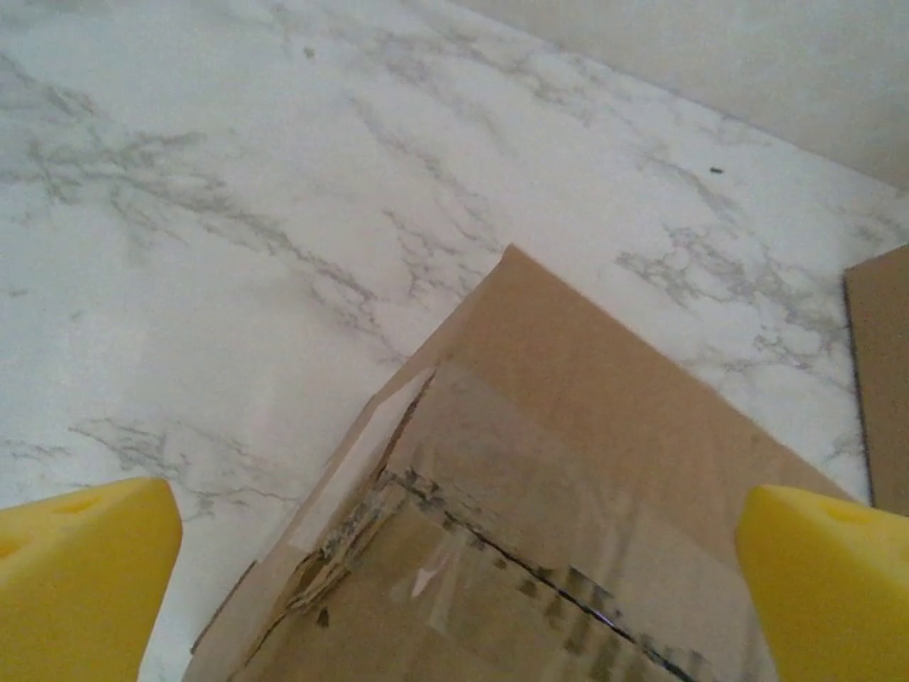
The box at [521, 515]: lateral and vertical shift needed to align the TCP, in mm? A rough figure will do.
right by 13, down by 16
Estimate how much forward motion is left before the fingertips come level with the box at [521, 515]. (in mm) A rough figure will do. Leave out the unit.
14
